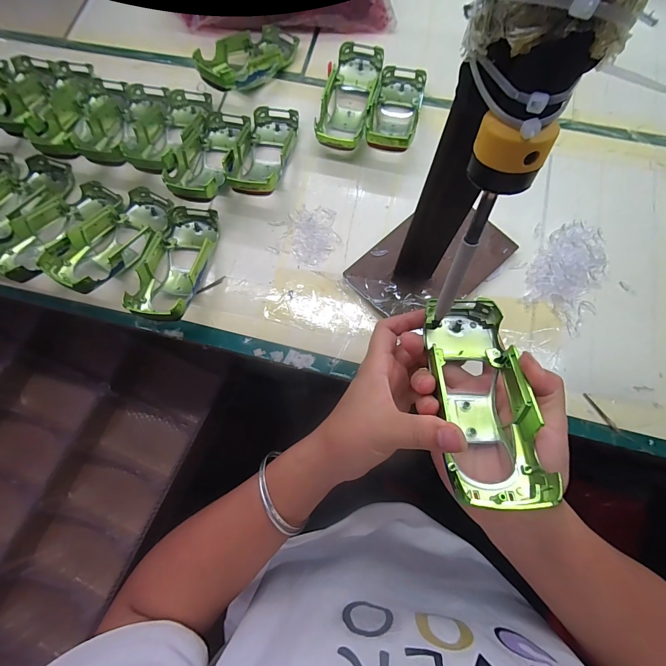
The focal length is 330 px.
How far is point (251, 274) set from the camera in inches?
13.62

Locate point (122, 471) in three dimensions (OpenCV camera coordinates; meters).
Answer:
(-0.301, 0.198, 0.476)

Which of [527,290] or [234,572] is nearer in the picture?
[234,572]

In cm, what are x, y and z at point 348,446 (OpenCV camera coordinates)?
(0.9, 7.1, 20.8)

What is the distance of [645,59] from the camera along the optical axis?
397 mm

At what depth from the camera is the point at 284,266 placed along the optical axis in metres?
0.35

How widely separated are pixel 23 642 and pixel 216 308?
50.5cm

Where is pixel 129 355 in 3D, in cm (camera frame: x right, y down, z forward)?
(-31.3, 3.4, 51.2)

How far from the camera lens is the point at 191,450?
449 millimetres

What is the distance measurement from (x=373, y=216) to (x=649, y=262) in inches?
11.08

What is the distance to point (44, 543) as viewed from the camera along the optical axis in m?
0.45

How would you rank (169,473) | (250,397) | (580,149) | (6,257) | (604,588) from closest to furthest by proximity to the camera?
(604,588)
(6,257)
(580,149)
(169,473)
(250,397)

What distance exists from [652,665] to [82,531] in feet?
2.00

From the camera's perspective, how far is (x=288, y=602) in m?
0.26

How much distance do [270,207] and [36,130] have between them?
25.7 centimetres

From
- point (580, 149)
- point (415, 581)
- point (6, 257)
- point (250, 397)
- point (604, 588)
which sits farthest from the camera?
point (250, 397)

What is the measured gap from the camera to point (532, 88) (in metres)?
0.11

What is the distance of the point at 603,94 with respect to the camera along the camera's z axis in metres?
0.39

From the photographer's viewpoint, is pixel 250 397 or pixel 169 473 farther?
pixel 250 397

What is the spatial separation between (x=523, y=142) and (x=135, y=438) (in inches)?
22.13

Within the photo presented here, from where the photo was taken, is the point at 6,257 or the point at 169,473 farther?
the point at 169,473

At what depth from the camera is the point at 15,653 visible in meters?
0.42

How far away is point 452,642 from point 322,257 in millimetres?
319
